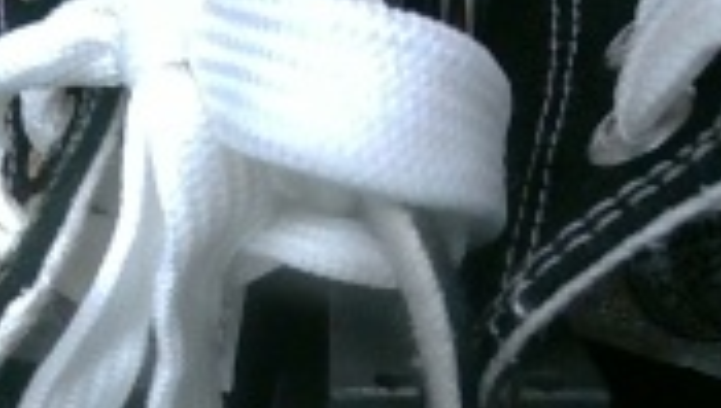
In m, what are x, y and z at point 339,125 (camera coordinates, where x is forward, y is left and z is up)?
(0.079, 0.002, 0.007)

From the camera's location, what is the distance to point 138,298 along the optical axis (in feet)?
0.293

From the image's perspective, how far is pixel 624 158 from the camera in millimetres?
86

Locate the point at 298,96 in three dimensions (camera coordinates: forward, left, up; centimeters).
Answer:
(8.0, 0.5, 0.9)

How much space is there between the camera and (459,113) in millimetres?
83

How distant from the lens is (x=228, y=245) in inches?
3.47

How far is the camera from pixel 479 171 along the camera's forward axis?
8.5 centimetres

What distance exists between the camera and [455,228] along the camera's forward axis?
88 mm

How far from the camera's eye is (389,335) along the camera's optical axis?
3.40 inches

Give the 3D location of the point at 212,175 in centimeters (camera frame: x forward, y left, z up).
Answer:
(8.4, 1.4, 0.3)

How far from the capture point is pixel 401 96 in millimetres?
80

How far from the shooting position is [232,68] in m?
0.080
